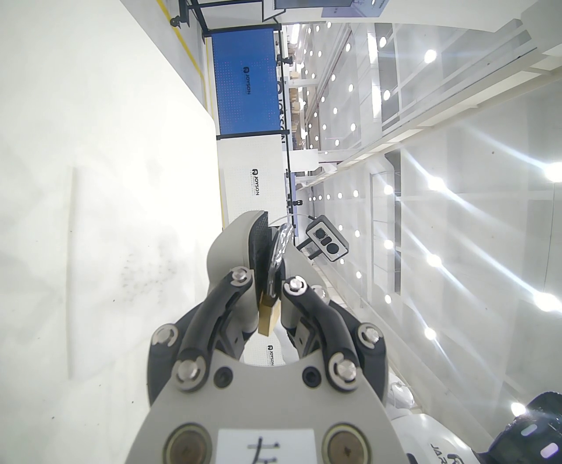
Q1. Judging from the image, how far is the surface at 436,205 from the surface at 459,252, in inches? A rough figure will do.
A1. The distance is about 58in.

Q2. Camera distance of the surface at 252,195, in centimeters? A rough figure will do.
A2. Its depth is about 326cm.

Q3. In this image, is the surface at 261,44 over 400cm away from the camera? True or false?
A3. false

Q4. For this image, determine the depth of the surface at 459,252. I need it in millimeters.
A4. 5493mm, roughly.

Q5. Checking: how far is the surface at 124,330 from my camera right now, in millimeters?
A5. Approximately 246mm.

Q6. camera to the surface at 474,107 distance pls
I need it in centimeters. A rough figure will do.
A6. Roughly 512cm from the viewpoint.

